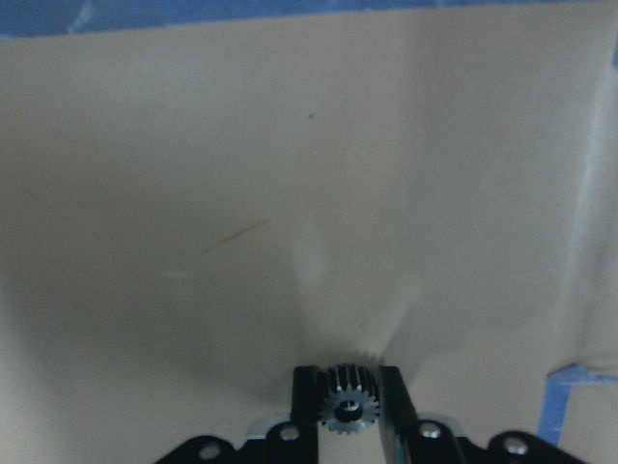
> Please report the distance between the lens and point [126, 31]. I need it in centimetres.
11 cm
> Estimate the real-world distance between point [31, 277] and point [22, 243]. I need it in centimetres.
1 cm
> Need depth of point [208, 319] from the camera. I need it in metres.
0.14 m
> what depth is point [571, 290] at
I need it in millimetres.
148 mm
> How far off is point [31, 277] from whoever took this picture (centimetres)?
14 cm
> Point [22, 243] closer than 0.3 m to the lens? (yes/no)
Yes
